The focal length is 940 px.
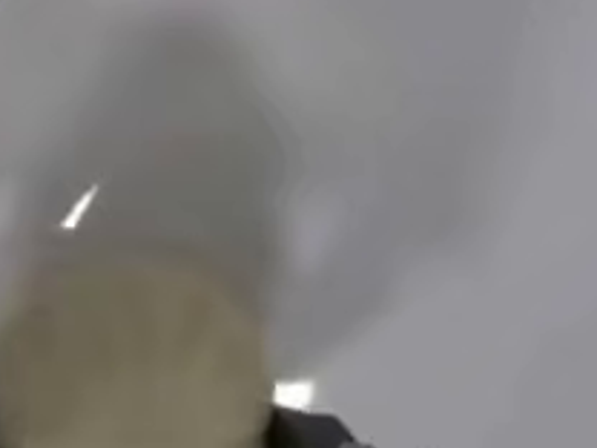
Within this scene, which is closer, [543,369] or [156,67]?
[156,67]

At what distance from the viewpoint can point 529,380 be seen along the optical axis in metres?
0.266

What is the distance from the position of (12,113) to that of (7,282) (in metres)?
0.042

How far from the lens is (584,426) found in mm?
270

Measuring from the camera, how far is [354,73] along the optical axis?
0.803 feet

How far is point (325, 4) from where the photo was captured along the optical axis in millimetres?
238

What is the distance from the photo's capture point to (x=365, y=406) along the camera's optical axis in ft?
0.842

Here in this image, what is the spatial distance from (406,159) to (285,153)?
0.031 meters

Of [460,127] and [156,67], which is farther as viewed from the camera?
[460,127]

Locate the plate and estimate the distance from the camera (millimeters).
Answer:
[535,162], 260 millimeters

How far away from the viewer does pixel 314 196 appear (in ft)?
0.813

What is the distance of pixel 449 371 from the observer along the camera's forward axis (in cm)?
26.1

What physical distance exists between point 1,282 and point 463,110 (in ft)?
0.410

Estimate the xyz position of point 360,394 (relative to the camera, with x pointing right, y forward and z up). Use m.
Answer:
(0.015, 0.256, -0.044)

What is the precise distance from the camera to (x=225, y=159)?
0.240 m

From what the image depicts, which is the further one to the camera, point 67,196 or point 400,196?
point 400,196

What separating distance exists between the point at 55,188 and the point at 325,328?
79mm

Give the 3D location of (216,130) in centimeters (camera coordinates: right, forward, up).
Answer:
(-2.1, 23.8, 2.3)
